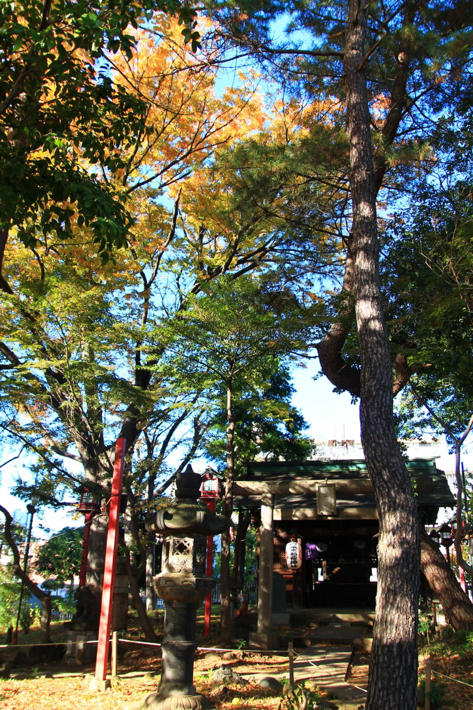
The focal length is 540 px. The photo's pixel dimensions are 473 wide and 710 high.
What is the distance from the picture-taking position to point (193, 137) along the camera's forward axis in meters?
14.8

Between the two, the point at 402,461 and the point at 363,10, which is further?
the point at 363,10

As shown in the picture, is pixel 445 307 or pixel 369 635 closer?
pixel 445 307

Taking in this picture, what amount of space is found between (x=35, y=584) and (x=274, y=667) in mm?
6200

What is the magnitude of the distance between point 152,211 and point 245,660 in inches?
436

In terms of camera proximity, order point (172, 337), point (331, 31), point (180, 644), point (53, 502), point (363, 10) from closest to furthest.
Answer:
point (180, 644), point (363, 10), point (331, 31), point (172, 337), point (53, 502)

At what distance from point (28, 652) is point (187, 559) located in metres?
6.27

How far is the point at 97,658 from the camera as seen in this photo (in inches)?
342

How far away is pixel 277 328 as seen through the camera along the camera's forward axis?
11.6 m

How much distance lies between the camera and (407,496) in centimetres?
605

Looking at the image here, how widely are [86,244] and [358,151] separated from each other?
24.5ft

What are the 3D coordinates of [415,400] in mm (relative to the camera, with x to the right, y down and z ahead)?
(4729, 1212, 14242)

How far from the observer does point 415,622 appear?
5.60m

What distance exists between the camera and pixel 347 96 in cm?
834

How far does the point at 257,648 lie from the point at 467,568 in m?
5.89

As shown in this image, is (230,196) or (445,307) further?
(230,196)

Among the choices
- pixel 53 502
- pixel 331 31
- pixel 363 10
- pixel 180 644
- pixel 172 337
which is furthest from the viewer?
pixel 53 502

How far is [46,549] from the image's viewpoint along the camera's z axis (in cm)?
1630

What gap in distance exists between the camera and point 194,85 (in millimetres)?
14344

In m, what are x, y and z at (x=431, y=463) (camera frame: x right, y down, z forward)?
(6.13, 3.41, 16.95)

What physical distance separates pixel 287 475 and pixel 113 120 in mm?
12502

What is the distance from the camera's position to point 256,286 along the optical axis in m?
13.0

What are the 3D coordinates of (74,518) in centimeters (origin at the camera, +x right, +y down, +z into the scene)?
(-556, 558, 1845)
